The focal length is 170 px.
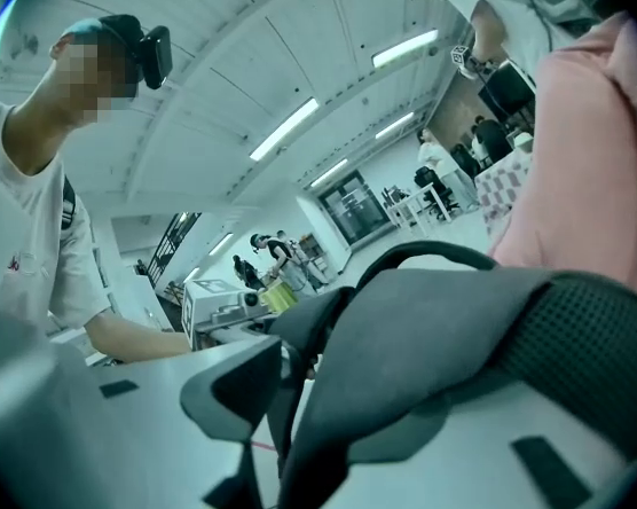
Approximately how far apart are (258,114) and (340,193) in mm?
3408

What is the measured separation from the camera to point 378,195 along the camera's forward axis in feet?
15.49

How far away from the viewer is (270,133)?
201.4cm

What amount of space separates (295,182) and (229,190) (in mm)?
2027

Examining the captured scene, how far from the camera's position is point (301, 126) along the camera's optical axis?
2.59 metres

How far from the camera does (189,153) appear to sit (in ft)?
6.05

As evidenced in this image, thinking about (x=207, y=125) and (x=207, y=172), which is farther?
(x=207, y=172)

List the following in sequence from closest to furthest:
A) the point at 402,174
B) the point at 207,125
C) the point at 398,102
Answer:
the point at 207,125 → the point at 398,102 → the point at 402,174

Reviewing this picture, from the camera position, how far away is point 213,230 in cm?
442.2

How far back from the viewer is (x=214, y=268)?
17.610 ft

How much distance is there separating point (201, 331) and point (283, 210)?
452.2 centimetres

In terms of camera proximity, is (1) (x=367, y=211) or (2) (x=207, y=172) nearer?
(2) (x=207, y=172)

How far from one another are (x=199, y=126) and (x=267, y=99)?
3.165ft

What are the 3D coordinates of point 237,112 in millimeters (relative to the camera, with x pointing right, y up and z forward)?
(-1057, 1858, 1750)

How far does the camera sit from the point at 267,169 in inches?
129.15

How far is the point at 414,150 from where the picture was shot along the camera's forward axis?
422.2cm

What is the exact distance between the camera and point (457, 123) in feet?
9.95

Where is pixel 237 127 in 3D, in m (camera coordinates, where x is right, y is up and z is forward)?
(-1.150, 1.808, 1.989)

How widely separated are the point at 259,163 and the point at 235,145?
78.8cm

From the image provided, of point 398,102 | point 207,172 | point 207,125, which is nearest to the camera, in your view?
point 207,125

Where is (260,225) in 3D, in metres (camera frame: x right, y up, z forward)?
(-1.627, 0.819, 4.665)

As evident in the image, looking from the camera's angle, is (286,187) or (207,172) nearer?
(207,172)

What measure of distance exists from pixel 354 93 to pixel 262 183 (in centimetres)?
275.0
